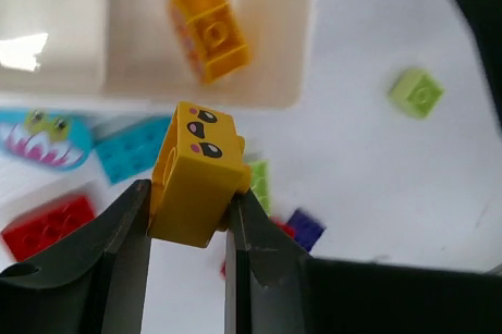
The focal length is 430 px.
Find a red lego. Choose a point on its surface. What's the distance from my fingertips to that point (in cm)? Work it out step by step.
Where the fingertips would meet: pixel (180, 192), depth ≈ 14.9 cm
Red lego: pixel (39, 227), depth ≈ 29.6 cm
Ahead = object depth - fingertip depth = 29.6 - 14.9 = 14.7 cm
Right of the fingertips ≈ -10.4 cm
Down from the fingertips ≈ 4.1 cm
Total distance = √(ahead² + right² + down²) = √(14.7² + (-10.4)² + 4.1²) = 18.5 cm
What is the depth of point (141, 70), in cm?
30.9
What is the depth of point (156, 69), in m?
0.312
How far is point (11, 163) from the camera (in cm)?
29.8
